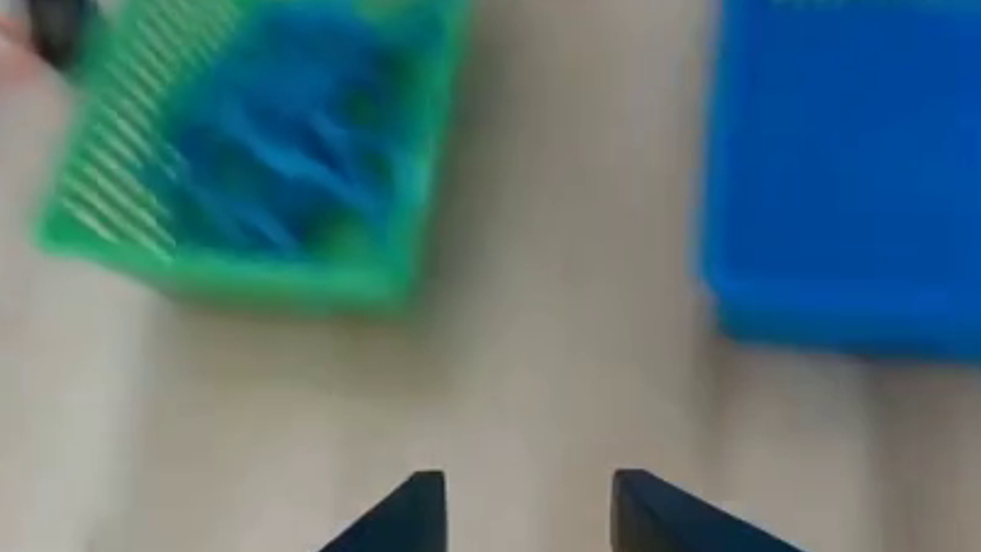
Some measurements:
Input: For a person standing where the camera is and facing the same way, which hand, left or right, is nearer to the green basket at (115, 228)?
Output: left
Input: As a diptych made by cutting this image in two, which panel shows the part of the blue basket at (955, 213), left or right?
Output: right
